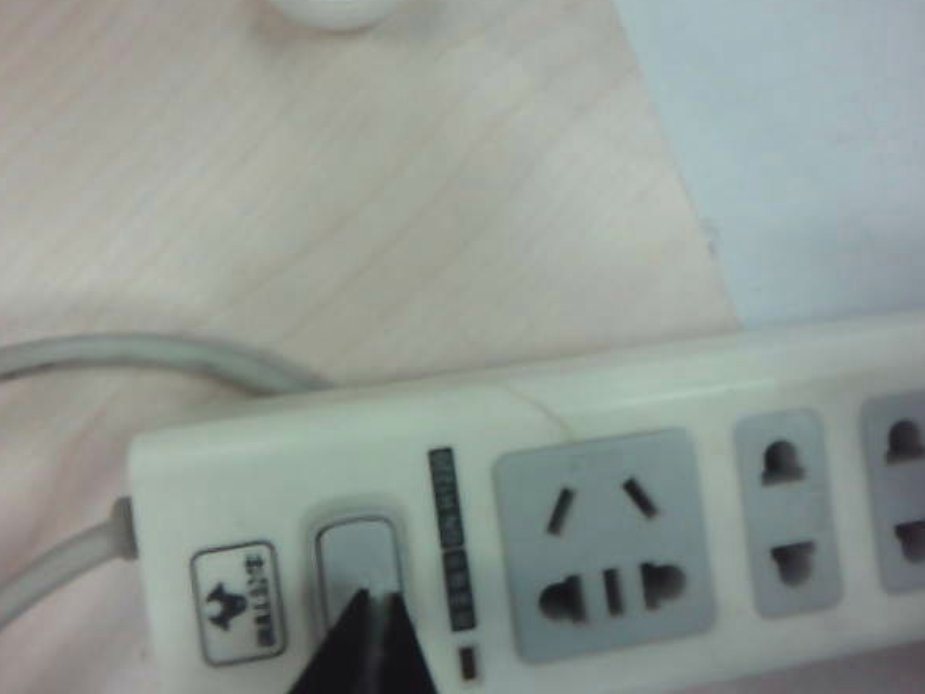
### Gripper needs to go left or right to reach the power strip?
Right

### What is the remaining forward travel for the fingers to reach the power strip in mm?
About 23 mm

